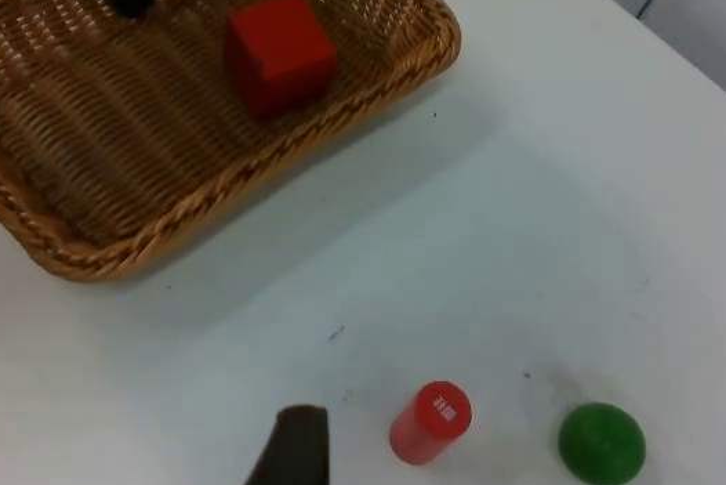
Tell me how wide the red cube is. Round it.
0.06 metres

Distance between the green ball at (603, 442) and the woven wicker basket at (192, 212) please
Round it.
0.24 metres

